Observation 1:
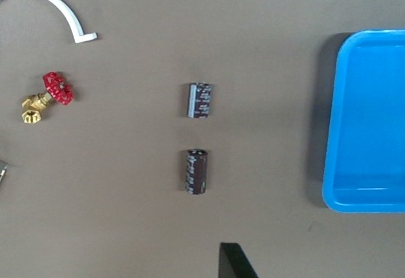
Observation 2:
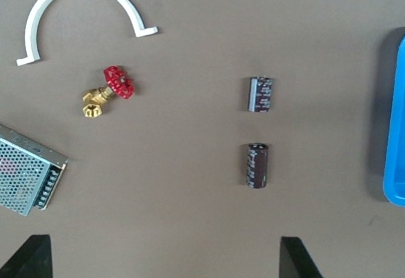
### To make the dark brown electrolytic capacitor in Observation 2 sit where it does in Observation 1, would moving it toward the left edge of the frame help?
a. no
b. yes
b

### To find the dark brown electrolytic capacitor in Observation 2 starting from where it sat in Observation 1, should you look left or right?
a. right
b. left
a

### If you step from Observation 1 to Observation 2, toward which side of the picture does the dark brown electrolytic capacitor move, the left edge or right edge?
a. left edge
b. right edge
b

